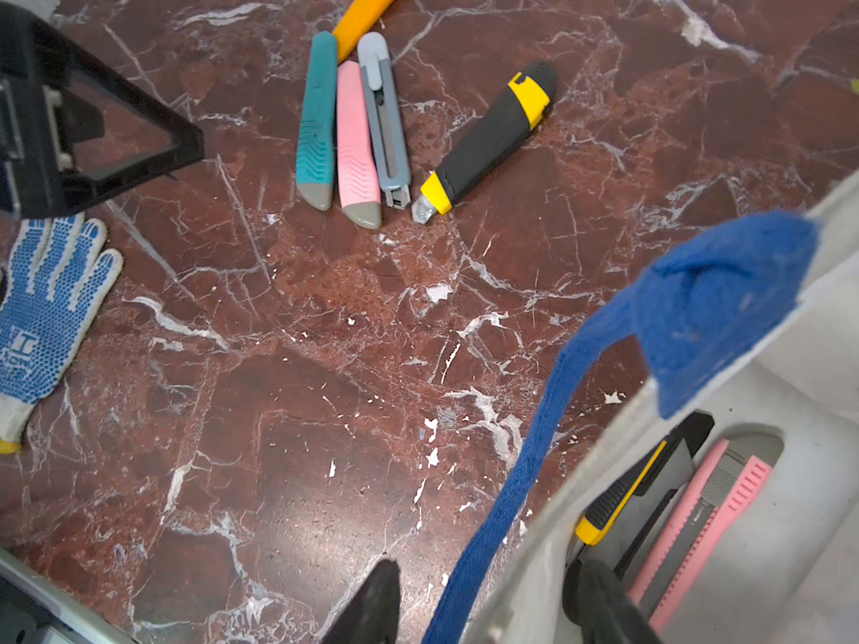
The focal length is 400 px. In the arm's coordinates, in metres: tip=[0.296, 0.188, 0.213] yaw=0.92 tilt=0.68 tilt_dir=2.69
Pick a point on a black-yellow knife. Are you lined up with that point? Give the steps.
Black-yellow knife: at (636, 490)
Spot straight below the gripper: (530, 483)
Error right in the image ≈ 0.071 m
Error up in the image ≈ 0.000 m
Image right, in the arm's axes = (cos(yaw), sin(yaw)) = (cos(0.92), sin(0.92)) = (0.606, 0.796)
Image up, in the arm's axes = (-sin(yaw), cos(yaw)) = (-0.796, 0.606)
Move = error right × image right + error up × image up = 0.071 × (0.606, 0.796) + 0.000 × (-0.796, 0.606) = (0.043, 0.057) m
New position = tip + move = (0.296, 0.188) + (0.043, 0.057) = (0.339, 0.245) m
Distance to move = √(0.043² + 0.057²) = 0.071 m
Lined up (within 0.02 m)? 0.071 ≥ 0.02, so no
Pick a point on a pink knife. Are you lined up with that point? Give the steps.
Pink knife: at (704, 521)
Spot straight below the gripper: (530, 483)
Error right in the image ≈ 0.115 m
Error up in the image ≈ -0.018 m
Image right, in the arm's axes = (cos(yaw), sin(yaw)) = (cos(0.92), sin(0.92)) = (0.606, 0.796)
Image up, in the arm's axes = (-sin(yaw), cos(yaw)) = (-0.796, 0.606)
Move = error right × image right + error up × image up = 0.115 × (0.606, 0.796) + (-0.018) × (-0.796, 0.606) = (0.084, 0.081) m
New position = tip + move = (0.296, 0.188) + (0.084, 0.081) = (0.380, 0.269) m
Distance to move = √(0.084² + 0.081²) = 0.117 m
Lined up (within 0.02 m)? 0.117 ≥ 0.02, so no
